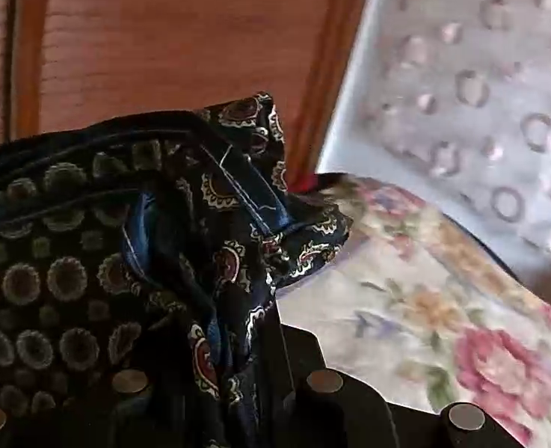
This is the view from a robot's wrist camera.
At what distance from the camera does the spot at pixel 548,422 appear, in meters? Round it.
0.74 meters

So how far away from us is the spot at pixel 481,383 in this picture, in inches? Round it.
32 inches

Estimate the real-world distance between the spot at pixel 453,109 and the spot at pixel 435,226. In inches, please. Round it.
29 inches

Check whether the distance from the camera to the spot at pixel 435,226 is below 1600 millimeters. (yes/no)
yes

